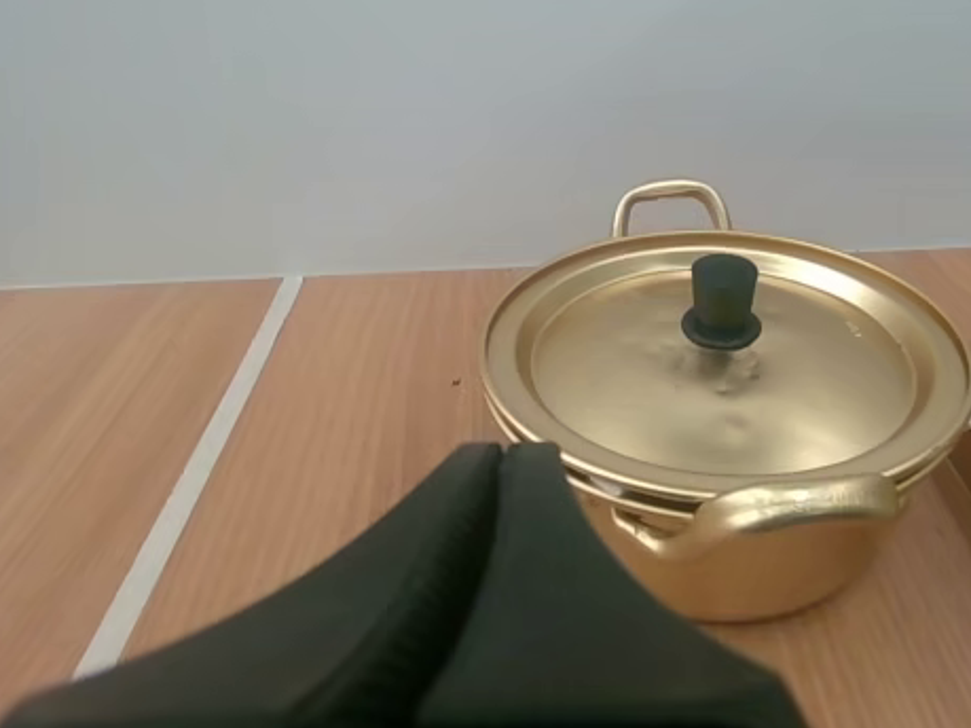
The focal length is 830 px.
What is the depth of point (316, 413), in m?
0.38
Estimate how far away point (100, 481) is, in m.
0.34
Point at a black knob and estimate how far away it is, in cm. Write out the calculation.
Position in the image: (718, 303)
Edge pixels: (721, 255), (721, 350)
Span in pixels = 350 - 255 = 95 px
True span ≈ 3.3 cm
Depth = focal length · true span / span in pixels = 830 · 3.3 / 95 = 28.8 cm
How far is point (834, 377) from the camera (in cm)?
27.3
